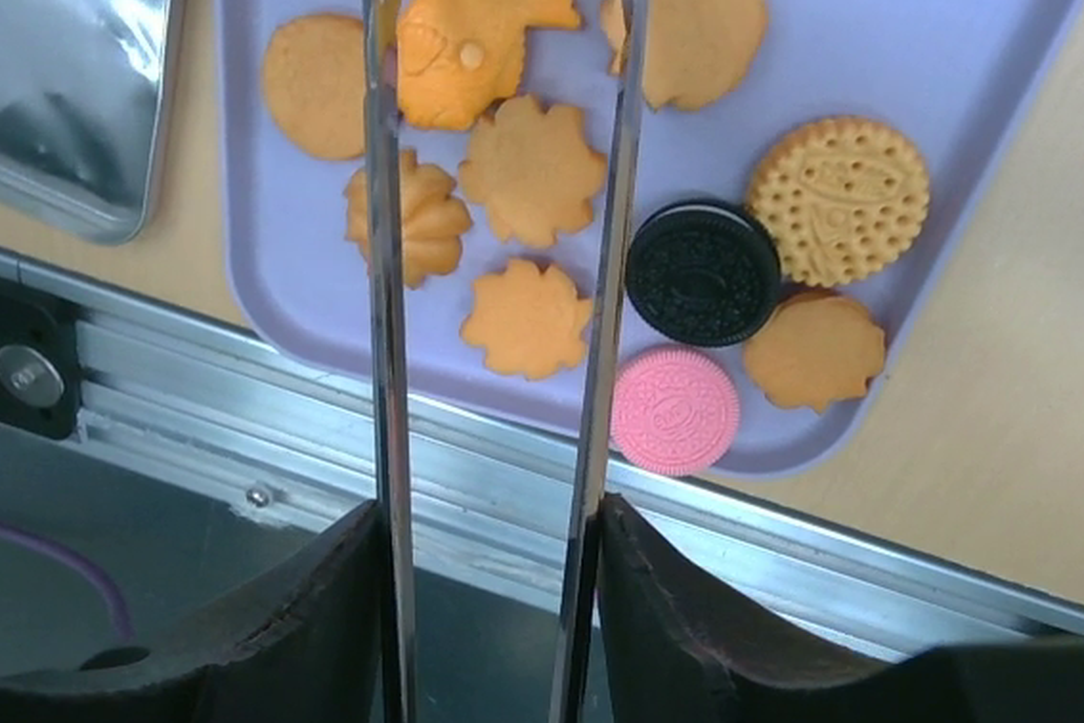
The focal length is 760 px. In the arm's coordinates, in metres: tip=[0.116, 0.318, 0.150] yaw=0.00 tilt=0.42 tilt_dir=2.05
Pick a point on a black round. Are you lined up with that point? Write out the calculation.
Black round: pixel (700, 261)
Where the gripper would land: (572, 318)
Gap right in the picture ≈ 0.039 m
Gap up in the picture ≈ 0.022 m
Picture right, in the arm's axes = (cos(yaw), sin(yaw)) = (cos(0.00), sin(0.00)) = (1.000, 0.000)
Picture up, in the arm's axes = (-sin(yaw), cos(yaw)) = (0.000, 1.000)
Move = gap right × picture right + gap up × picture up = 0.039 × (1.000, 0.000) + 0.022 × (0.000, 1.000) = (0.039, 0.022) m
Target = tip + move = (0.116, 0.318) + (0.039, 0.022) = (0.155, 0.340) m
Distance to move = √(0.039² + 0.022²) = 0.045 m
Lined up (within 0.02 m)? 0.045 ≥ 0.02, so no
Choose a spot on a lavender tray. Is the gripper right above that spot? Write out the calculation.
Lavender tray: pixel (933, 44)
Where the gripper would land: (572, 318)
Gap right in the picture ≈ 0.093 m
Gap up in the picture ≈ 0.079 m
Picture right, in the arm's axes = (cos(yaw), sin(yaw)) = (cos(0.00), sin(0.00)) = (1.000, 0.000)
Picture up, in the arm's axes = (-sin(yaw), cos(yaw)) = (0.000, 1.000)
Move = gap right × picture right + gap up × picture up = 0.093 × (1.000, 0.000) + 0.079 × (0.000, 1.000) = (0.093, 0.079) m
Target = tip + move = (0.116, 0.318) + (0.093, 0.079) = (0.209, 0.397) m
Distance to move = √(0.093² + 0.079²) = 0.122 m
Lined up (within 0.02 m)? 0.122 ≥ 0.02, so no
